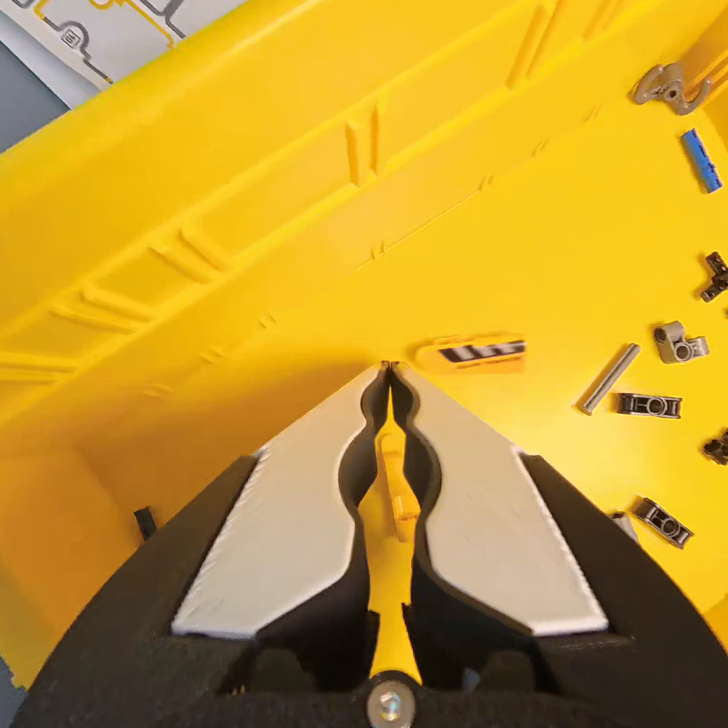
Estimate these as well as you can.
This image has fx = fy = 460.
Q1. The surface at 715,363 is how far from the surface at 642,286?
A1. 4.1 cm

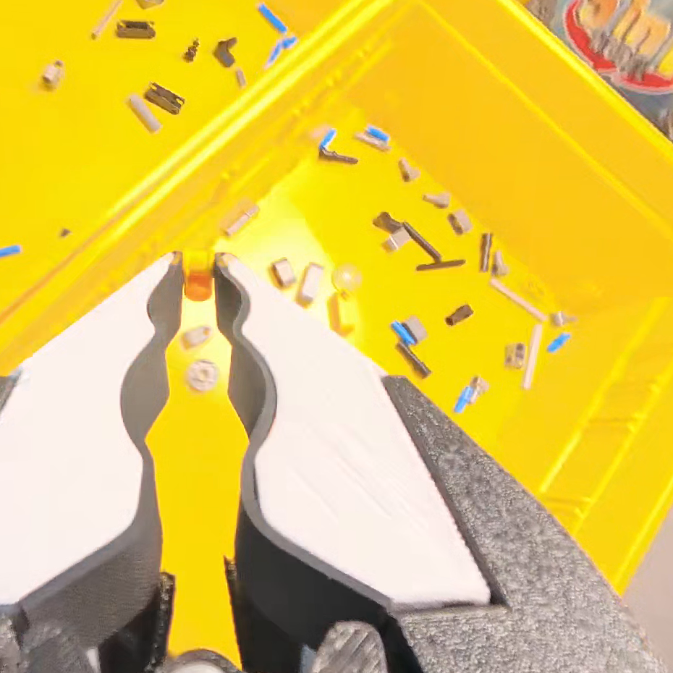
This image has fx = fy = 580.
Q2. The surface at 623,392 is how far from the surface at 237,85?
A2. 25.2 cm

